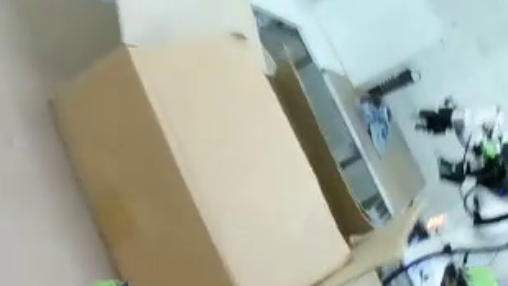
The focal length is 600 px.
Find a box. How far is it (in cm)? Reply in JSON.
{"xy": [214, 219], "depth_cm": 45.2}
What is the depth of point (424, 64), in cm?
359.7
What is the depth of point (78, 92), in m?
0.50
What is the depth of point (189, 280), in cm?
45.5
